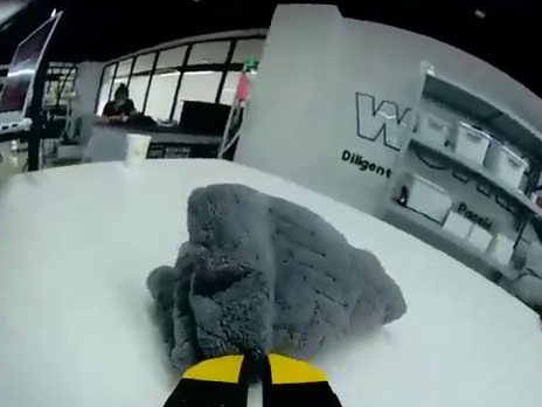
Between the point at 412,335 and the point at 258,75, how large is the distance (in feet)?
9.20

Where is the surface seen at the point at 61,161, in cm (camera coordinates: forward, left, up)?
(296.5, 338.8, 86.7)

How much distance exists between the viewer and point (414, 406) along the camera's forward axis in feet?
0.42

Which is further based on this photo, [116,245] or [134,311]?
[116,245]

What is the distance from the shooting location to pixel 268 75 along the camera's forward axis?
2.49 metres

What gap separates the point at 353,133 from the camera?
233.0cm

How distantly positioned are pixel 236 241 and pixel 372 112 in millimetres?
2510

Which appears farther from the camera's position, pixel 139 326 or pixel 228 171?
pixel 228 171

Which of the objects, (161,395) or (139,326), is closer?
(161,395)

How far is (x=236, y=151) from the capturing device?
2.77 meters

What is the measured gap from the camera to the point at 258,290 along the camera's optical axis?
0.380ft

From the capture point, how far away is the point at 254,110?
2610 mm

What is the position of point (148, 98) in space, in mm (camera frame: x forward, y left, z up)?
(4361, 2422, 2273)

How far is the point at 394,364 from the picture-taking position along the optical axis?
0.585 feet

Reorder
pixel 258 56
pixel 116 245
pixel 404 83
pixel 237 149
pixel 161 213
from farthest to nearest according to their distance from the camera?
pixel 258 56, pixel 237 149, pixel 404 83, pixel 161 213, pixel 116 245

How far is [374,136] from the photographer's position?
224.1 centimetres

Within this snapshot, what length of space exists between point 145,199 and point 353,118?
233.7 centimetres

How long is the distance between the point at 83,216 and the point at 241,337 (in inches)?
12.17

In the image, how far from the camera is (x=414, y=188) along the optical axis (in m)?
1.78

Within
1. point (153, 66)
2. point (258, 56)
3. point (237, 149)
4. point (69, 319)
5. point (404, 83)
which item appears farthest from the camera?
point (153, 66)

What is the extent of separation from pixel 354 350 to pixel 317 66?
268.5cm

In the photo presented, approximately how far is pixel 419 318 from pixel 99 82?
722.4cm

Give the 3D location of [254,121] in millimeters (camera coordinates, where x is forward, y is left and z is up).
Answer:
(2634, 170, 917)
